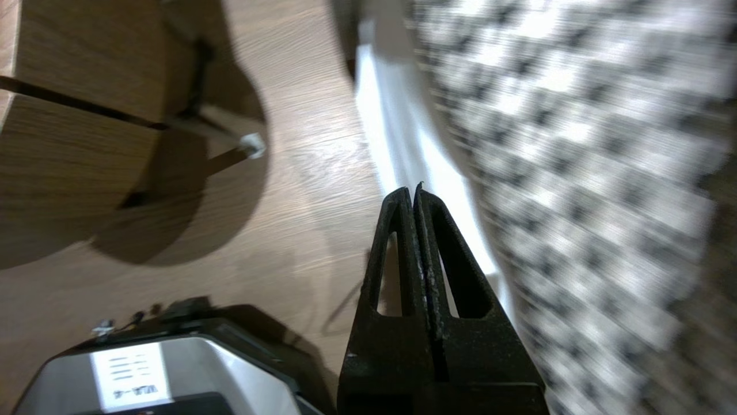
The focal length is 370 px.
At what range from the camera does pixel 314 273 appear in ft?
2.48

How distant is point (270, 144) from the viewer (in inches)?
28.81

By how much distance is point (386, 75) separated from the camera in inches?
11.53

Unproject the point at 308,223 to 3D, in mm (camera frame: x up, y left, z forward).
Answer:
(-30, 124, 742)

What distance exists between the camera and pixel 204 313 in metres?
0.75

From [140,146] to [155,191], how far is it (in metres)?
0.43

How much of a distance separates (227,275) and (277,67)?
0.43 meters

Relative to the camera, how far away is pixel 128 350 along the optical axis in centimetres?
60.3

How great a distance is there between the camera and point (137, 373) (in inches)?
23.77

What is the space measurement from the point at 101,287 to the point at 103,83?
2.108 feet

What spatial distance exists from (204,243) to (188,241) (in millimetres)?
31

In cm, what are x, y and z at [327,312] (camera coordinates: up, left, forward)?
(-21.1, 8.8, 75.8)

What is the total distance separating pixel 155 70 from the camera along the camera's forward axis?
34.6 cm

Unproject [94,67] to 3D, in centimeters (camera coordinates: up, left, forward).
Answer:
(10.4, 20.4, 27.0)

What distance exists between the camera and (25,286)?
2.479ft

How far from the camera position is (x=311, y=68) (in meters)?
0.72

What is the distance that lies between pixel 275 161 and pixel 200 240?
22.0cm

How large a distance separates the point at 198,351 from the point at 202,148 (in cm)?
37.9
